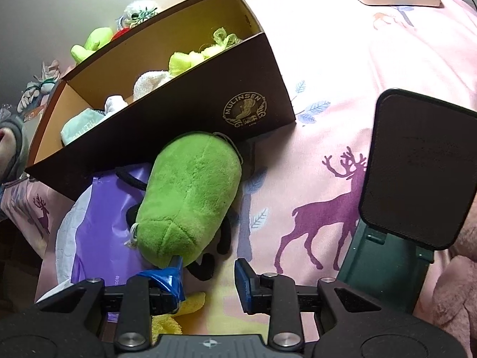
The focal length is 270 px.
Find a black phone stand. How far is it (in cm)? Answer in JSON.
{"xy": [421, 176], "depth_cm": 10.6}
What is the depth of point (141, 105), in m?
0.21
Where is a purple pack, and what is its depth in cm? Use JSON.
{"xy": [98, 229], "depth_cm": 21.6}
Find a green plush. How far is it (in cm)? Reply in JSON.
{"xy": [190, 205], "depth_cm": 18.5}
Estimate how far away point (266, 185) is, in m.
0.24
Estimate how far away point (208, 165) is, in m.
0.20
